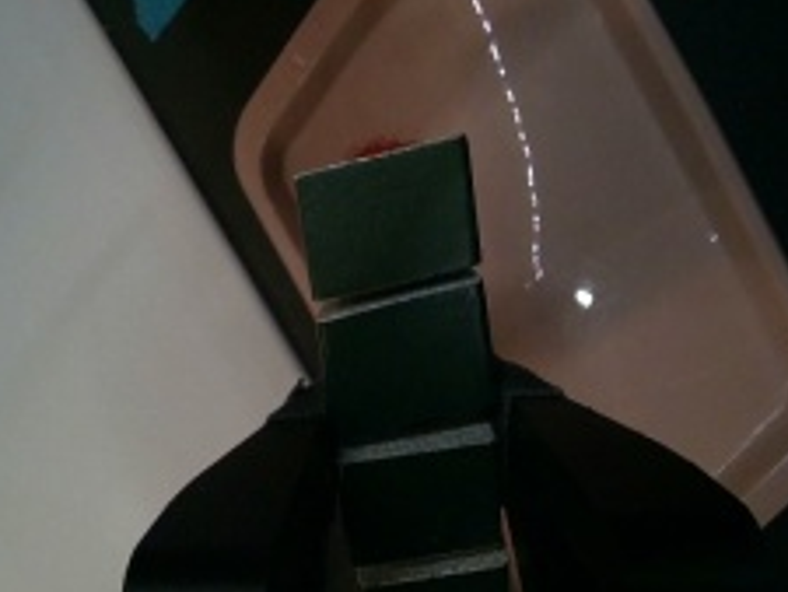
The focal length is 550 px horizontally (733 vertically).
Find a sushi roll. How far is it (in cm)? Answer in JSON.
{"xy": [408, 334], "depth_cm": 10.7}
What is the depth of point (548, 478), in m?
0.095
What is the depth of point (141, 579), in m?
0.072
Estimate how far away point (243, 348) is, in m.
0.253
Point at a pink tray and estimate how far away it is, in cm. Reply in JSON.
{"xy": [632, 159], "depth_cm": 22.0}
